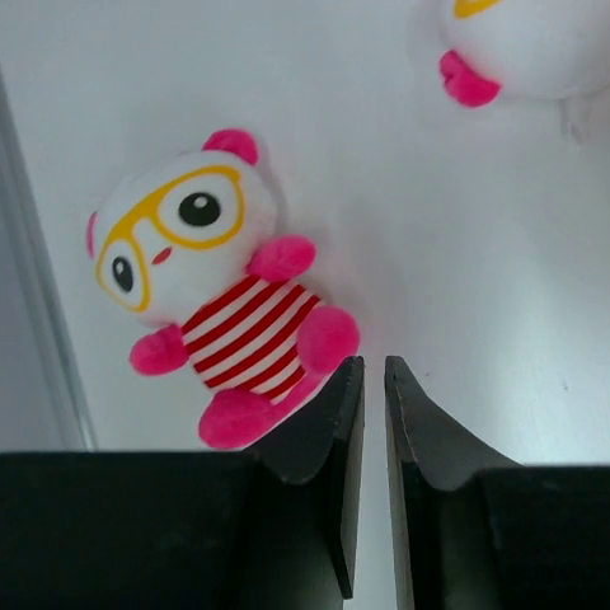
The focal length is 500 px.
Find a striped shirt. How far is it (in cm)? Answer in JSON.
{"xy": [240, 337], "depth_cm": 28.5}
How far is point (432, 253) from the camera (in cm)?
32.3
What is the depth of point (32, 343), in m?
0.42
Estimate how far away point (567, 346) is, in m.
0.31
